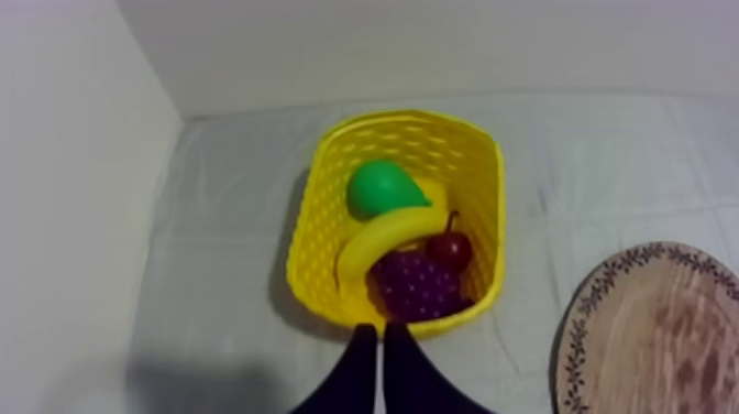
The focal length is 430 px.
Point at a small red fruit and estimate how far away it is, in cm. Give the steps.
Location: (450, 250)
Opposite edges: (442, 234), (471, 258)
Size in the image = √((471 - 442)² + (258 - 234)²) = 38 px
Real size ≈ 3.9 cm
Distance = focal length × real size / size in the image = 430 × 3.9 / 38 = 44.1 cm
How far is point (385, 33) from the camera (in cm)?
50.7
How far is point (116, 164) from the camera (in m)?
0.447
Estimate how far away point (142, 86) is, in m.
0.497
